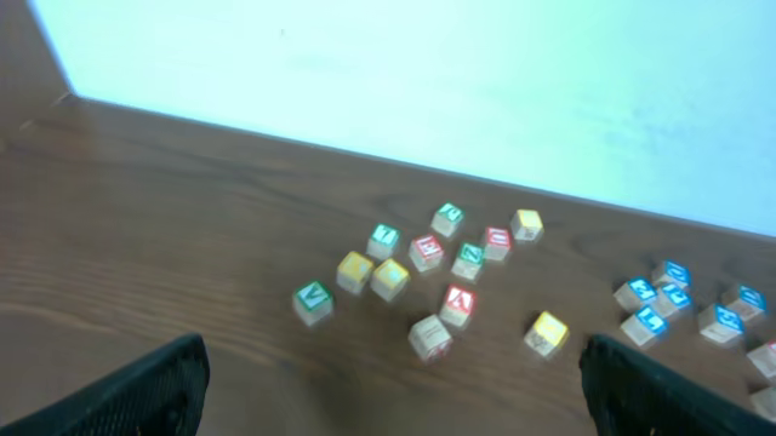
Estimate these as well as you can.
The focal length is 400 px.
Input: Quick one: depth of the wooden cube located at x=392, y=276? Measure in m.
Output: 0.442 m
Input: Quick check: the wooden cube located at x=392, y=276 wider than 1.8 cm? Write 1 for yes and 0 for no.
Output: 1
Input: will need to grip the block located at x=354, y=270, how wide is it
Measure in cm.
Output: 3.6 cm
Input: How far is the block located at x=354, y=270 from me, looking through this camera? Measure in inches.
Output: 17.3 in
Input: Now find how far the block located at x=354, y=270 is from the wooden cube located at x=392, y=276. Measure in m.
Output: 0.043 m
